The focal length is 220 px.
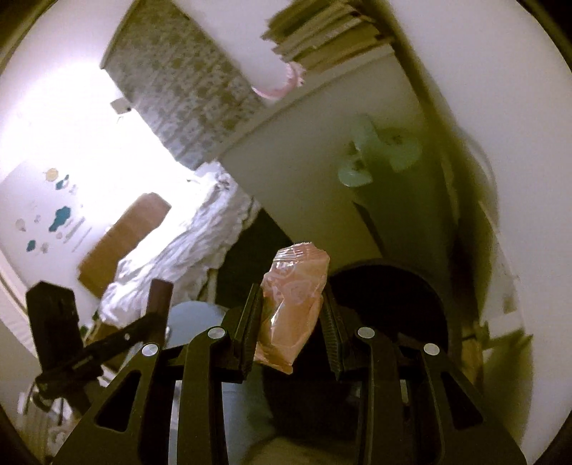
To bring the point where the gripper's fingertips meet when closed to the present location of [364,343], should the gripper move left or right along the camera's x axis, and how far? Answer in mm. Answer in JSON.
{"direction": "right", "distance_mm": 27}

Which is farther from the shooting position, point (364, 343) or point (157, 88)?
point (157, 88)

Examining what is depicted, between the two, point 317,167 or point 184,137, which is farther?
point 184,137

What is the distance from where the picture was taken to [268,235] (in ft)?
3.651

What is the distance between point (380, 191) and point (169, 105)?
2265mm

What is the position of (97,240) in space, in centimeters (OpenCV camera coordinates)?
(-230.5, 2.6, 194.5)

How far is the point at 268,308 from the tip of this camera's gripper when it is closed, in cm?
2.5

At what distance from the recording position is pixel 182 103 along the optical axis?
64.95 inches

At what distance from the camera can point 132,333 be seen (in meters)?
0.145

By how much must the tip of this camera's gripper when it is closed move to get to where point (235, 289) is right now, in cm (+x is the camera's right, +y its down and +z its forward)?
(-21.1, 17.1, 73.8)

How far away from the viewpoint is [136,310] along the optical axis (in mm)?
1134

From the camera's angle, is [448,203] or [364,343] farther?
[448,203]

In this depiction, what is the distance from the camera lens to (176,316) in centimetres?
45.8

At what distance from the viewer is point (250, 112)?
63.95 inches

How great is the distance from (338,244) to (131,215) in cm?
268.6

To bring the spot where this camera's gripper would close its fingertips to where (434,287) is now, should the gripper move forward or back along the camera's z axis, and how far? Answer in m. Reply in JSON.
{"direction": "forward", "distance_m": 0.096}

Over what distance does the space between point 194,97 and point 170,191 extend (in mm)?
1423

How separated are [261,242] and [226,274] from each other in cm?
26.0

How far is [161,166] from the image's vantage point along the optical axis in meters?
2.303

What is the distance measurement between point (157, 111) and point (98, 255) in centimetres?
174.0

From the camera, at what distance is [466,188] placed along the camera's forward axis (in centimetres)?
36.1

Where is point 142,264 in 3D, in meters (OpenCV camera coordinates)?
(-1.418, 0.248, 1.813)

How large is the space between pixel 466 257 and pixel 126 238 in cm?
302.0

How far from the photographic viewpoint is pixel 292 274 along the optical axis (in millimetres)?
110

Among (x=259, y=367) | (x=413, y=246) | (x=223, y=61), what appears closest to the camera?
(x=259, y=367)

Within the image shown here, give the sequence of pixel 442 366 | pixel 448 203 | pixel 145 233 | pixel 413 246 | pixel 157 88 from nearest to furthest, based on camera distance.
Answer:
pixel 442 366
pixel 413 246
pixel 448 203
pixel 157 88
pixel 145 233

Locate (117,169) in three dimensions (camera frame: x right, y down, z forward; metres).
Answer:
(-2.385, -0.973, 2.312)
